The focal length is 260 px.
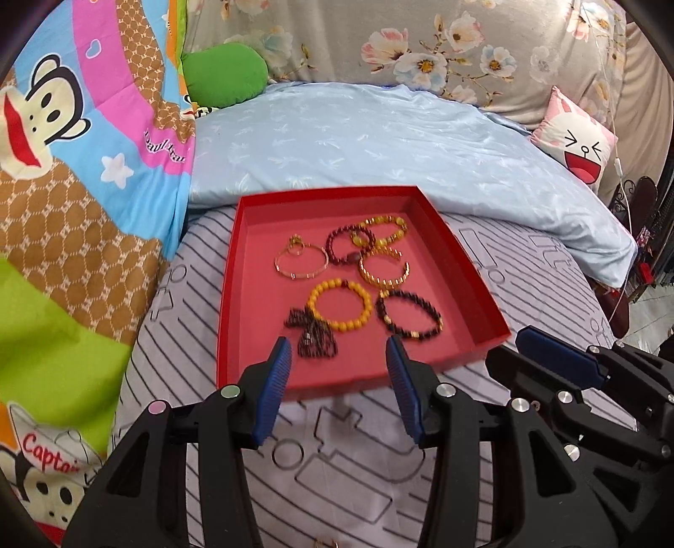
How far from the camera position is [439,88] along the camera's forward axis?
0.820 m

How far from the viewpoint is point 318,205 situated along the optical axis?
13.09 inches

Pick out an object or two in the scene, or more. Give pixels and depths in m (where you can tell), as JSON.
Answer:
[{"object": "shallow red cardboard tray", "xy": [459, 253], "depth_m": 0.257}, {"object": "dark bead bracelet", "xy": [409, 316]}, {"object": "yellow round-bead bracelet", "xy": [339, 306]}, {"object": "thin gold wire bangle", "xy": [301, 261]}, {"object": "striped lilac sheet", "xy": [544, 274], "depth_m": 0.302}]

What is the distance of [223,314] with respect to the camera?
196mm

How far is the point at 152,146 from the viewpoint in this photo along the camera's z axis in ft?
1.143

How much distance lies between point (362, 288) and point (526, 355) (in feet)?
0.606

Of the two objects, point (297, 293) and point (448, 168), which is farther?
point (448, 168)

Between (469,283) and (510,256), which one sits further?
(510,256)

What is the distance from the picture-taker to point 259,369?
3.62 inches

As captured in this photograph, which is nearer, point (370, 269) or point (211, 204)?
point (370, 269)

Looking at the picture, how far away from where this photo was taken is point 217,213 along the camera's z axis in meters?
0.350

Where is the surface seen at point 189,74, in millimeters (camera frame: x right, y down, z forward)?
(-470, -636, 541)

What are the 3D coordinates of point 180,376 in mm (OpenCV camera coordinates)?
(-145, 95, 196)

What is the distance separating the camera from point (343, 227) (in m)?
0.325

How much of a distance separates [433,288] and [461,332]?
0.201 ft

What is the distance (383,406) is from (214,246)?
27.0 centimetres

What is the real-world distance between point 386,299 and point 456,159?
0.372m

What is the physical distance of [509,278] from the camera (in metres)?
0.293
